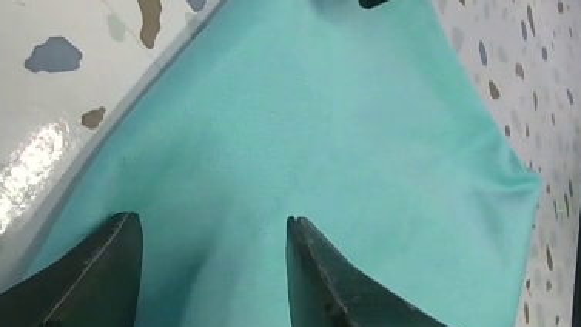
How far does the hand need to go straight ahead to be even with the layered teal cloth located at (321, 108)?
Roughly 6.9 cm ahead of the tips.
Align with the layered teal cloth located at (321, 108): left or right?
Going by the photo, right.
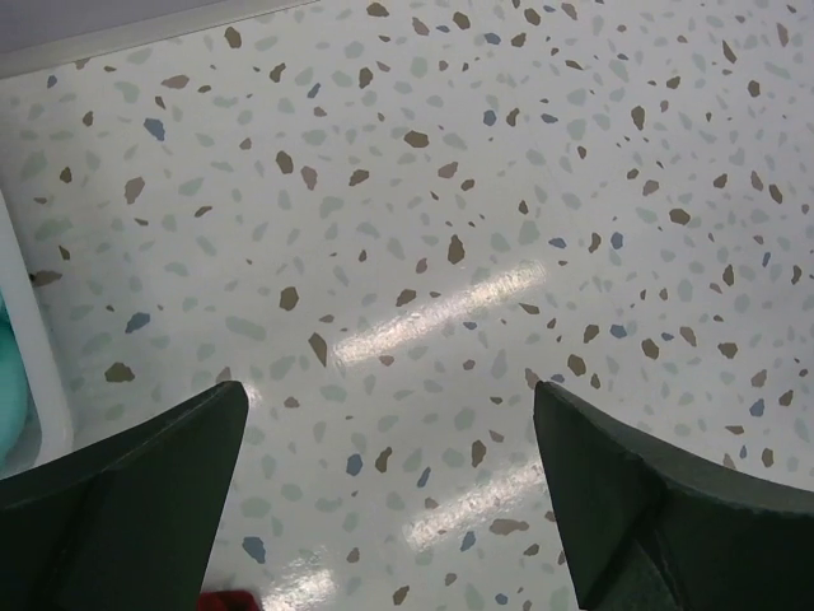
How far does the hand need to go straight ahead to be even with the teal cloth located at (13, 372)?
Roughly 9.4 cm ahead of the tips.
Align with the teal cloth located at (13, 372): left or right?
Going by the photo, left.
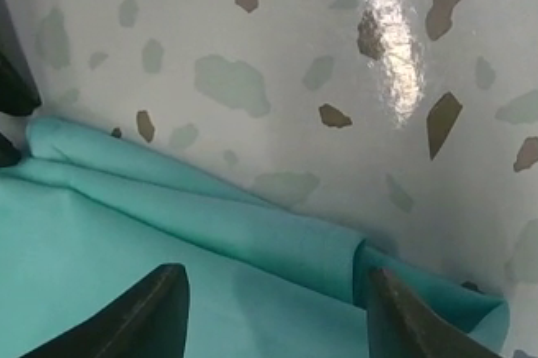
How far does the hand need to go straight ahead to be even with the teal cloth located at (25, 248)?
Roughly 4.5 cm ahead of the tips.
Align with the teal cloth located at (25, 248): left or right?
Going by the photo, left.
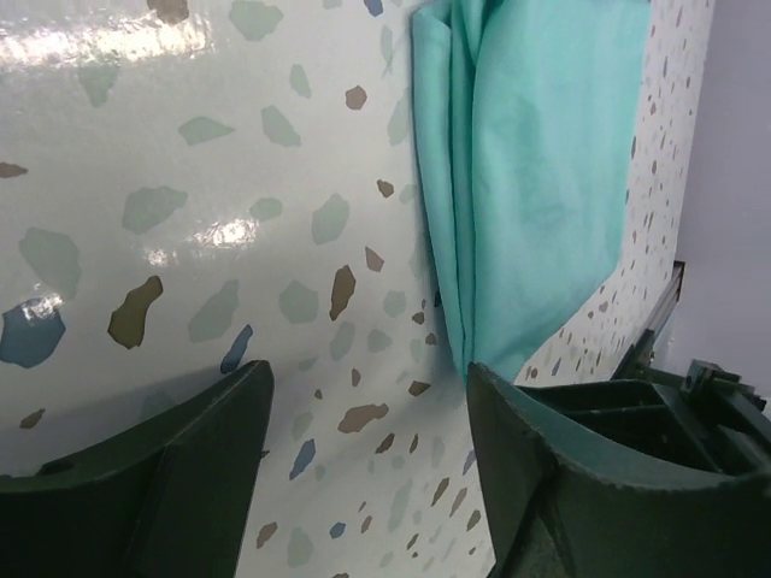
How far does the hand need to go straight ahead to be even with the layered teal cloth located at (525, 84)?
Roughly 11.0 cm ahead of the tips.
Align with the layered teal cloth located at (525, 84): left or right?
Going by the photo, right.
